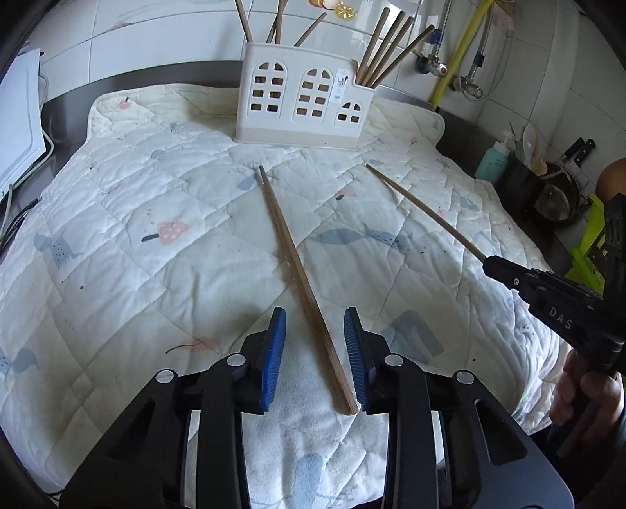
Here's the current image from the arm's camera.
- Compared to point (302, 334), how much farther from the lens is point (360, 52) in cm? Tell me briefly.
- The distance from the camera to point (360, 52) exceeds that to point (302, 334) by 22.8 centimetres.
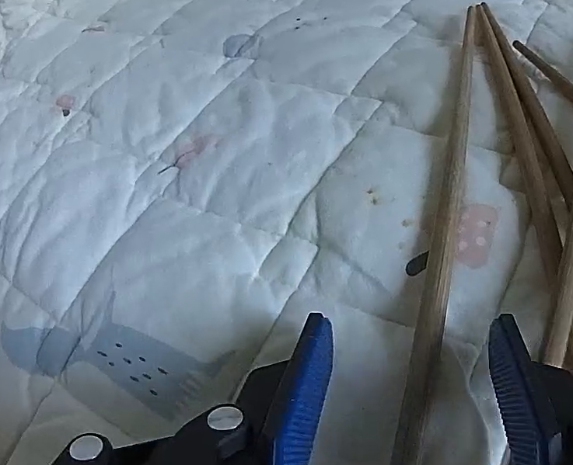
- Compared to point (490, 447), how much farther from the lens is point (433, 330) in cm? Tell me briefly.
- The distance from the camera to point (433, 330) exceeds that to point (490, 447) by 2.3 centimetres.
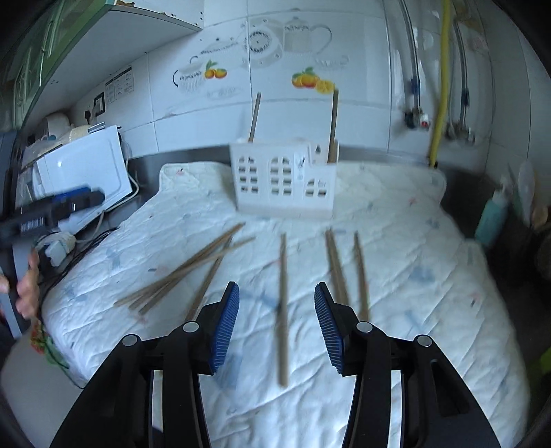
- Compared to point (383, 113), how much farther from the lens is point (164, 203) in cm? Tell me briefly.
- The distance from the camera to point (164, 203) exceeds that to point (383, 113) by 11.3 centimetres.
